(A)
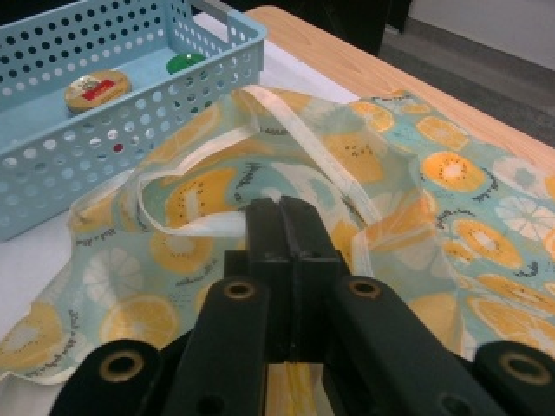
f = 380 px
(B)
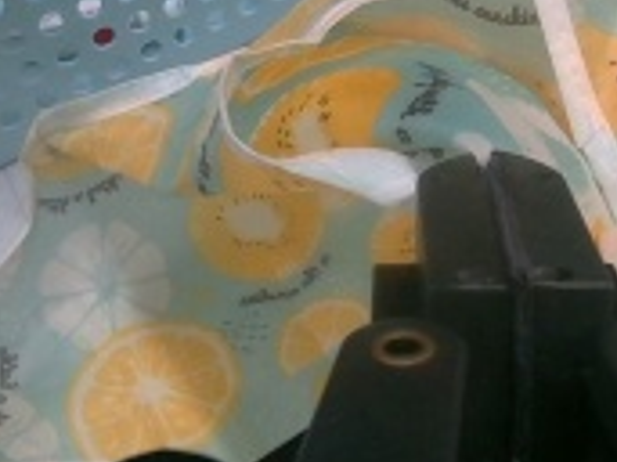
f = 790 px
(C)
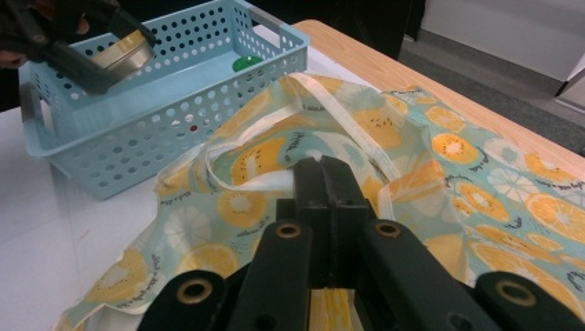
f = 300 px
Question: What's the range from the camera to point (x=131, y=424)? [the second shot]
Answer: Roughly 244 mm.

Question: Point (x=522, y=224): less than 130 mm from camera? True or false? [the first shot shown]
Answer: false

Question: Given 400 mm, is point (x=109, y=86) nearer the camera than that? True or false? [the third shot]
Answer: true

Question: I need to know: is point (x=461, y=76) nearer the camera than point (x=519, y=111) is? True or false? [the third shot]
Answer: false

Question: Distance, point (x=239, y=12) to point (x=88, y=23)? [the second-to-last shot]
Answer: About 63 mm.

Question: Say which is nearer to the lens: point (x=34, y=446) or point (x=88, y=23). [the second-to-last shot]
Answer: It looks like point (x=34, y=446) is nearer.

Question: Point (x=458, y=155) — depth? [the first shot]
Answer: It's 337 mm away.

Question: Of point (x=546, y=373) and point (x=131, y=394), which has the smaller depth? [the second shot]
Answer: I'd say point (x=546, y=373).

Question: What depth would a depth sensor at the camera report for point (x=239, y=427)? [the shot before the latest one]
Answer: It's 233 mm away.

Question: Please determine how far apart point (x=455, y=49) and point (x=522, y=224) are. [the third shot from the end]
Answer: About 1650 mm, straight-line.

